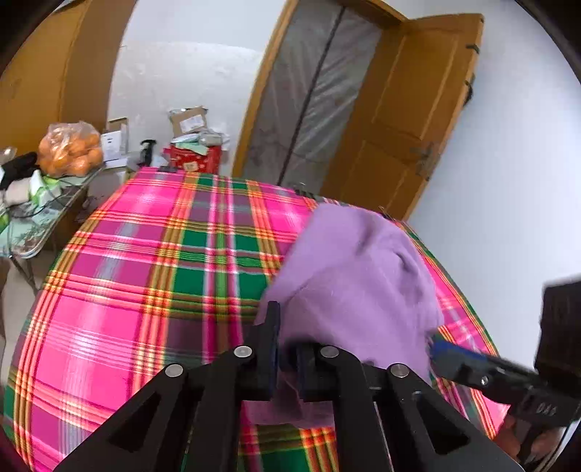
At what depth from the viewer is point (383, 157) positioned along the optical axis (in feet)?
3.905

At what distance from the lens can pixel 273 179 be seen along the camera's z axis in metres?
1.873

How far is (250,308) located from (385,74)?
1.742 metres

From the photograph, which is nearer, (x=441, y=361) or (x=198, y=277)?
(x=441, y=361)

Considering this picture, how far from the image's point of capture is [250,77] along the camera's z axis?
1055 millimetres

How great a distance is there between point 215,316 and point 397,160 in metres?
1.237

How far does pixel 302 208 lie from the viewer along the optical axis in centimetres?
46.9

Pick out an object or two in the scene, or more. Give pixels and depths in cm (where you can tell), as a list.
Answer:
- red box [196,157]: 105.5 cm
- open wooden door [410,120]: 95.5 cm
- grey curtain [309,97]: 145.7 cm
- purple garment [359,268]
- side table [32,232]

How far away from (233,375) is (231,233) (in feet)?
0.913

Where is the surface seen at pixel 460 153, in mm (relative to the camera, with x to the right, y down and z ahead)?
(957, -536, 885)

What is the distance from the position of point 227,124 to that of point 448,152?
4.450 feet

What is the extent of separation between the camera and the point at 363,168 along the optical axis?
139.4 cm

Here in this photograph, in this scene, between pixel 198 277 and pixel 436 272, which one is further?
pixel 436 272

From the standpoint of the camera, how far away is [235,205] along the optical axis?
0.396 meters

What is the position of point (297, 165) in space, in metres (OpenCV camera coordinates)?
(0.074, -0.723, 1.837)

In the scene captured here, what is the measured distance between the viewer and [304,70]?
129.6 centimetres

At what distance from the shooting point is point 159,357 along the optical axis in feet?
0.519

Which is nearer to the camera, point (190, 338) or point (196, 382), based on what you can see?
point (196, 382)
